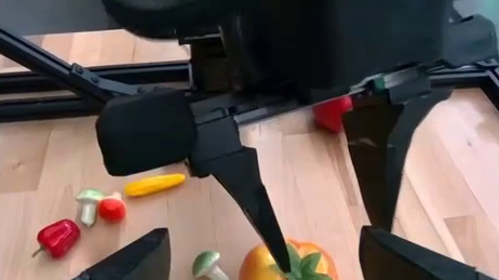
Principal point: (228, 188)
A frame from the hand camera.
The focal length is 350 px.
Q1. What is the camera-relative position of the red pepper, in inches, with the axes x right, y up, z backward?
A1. (-6.1, -1.7, -12.6)

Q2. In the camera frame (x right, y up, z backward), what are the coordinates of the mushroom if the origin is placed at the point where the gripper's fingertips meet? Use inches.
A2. (-1.0, -2.0, -7.9)

